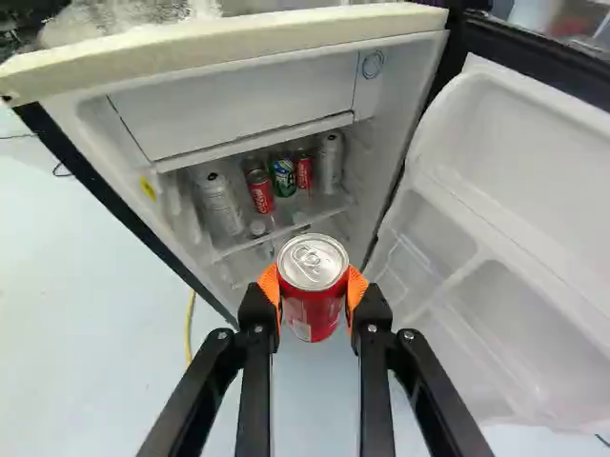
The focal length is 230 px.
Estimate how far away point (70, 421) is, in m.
0.635
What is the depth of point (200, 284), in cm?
44.3
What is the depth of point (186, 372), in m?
0.104
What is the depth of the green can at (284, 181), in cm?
61.1
